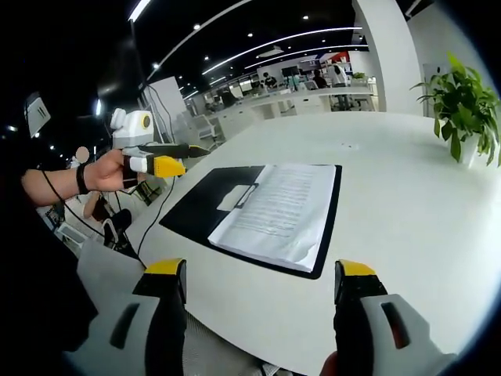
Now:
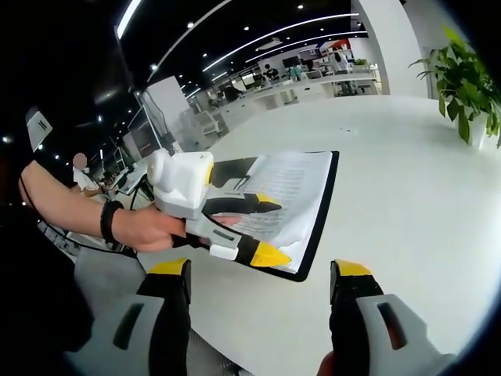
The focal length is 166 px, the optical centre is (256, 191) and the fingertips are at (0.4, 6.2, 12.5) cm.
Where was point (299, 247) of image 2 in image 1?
[312, 249]
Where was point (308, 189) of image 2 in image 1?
[316, 199]
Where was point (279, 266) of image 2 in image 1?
[294, 266]
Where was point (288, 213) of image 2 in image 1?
[300, 219]
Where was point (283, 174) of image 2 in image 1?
[291, 184]
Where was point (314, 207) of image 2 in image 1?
[323, 215]
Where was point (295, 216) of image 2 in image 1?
[307, 223]
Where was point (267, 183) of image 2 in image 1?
[276, 192]
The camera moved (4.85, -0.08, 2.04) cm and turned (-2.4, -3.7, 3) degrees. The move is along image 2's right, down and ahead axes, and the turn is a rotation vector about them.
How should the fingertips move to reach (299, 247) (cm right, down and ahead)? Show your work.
Same point in image 1: (312, 249)
Lens distortion: too large to triangulate
Depth ≈ 21.2 cm
Right of the camera ≈ 5.8 cm
Down from the camera ≈ 7.6 cm
Offset = (right, down, depth) - fingertips = (5.8, 7.6, 21.2) - (0.4, 6.2, 12.5) = (5.4, 1.4, 8.7) cm
Between the fingers? no
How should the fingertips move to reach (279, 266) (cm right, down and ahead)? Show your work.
Same point in image 1: (294, 266)
Lens distortion: too large to triangulate
Depth ≈ 20.2 cm
Right of the camera ≈ 3.0 cm
Down from the camera ≈ 9.9 cm
Offset = (right, down, depth) - fingertips = (3.0, 9.9, 20.2) - (0.4, 6.2, 12.5) = (2.6, 3.7, 7.7) cm
Between the fingers? no
